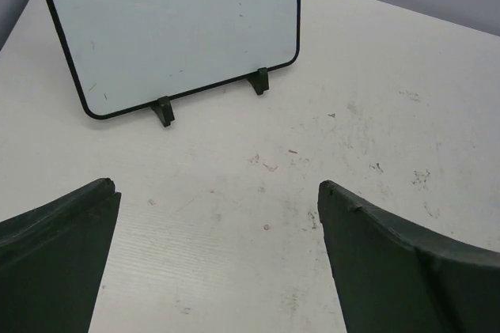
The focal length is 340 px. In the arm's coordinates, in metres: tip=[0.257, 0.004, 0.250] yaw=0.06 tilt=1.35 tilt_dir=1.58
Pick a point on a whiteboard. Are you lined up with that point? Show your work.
Whiteboard: at (174, 20)
Where the gripper would land if lowered vertically: (172, 261)
Error right in the image ≈ -0.027 m
Error up in the image ≈ 0.242 m
Image right, in the arm's axes = (cos(yaw), sin(yaw)) = (cos(0.06), sin(0.06)) = (0.998, 0.060)
Image up, in the arm's axes = (-sin(yaw), cos(yaw)) = (-0.060, 0.998)
Move = error right × image right + error up × image up = -0.027 × (0.998, 0.060) + 0.242 × (-0.060, 0.998) = (-0.041, 0.240) m
Target = tip + move = (0.257, 0.004) + (-0.041, 0.240) = (0.216, 0.244) m
Length of the move = √((-0.041)² + 0.240²) = 0.243 m
Lined up (within 0.02 m)? 0.243 ≥ 0.02, so no
